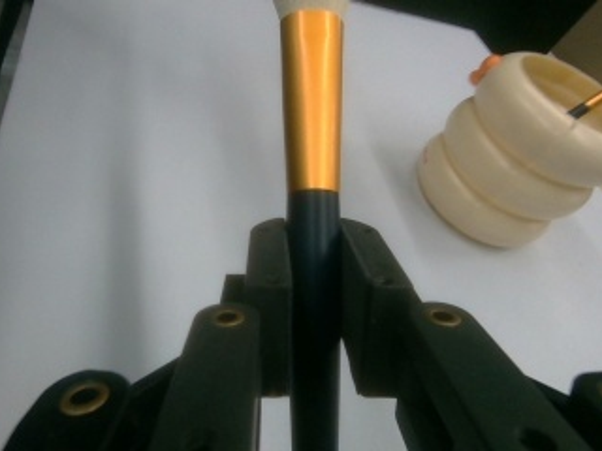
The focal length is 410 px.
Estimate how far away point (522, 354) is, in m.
0.241
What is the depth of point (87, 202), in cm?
21.1
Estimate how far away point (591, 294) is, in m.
0.293
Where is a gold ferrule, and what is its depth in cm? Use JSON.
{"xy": [309, 27], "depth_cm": 8.9}
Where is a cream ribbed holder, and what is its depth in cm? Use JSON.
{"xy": [514, 164], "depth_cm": 23.9}
